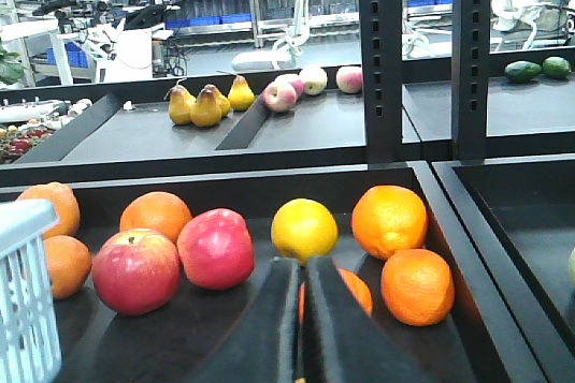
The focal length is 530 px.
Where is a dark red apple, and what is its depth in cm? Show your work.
Location: (137, 266)
Edges: (135, 229), (135, 314)
Size in the image = 314 − 229 = 85 px
Real size ≈ 9.5 cm
Distance from the camera = focal length × real size / size in the image = 530 × 9.5 / 85 = 59.2 cm
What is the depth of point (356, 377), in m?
0.072
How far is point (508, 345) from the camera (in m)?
0.415
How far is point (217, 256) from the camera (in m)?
0.592
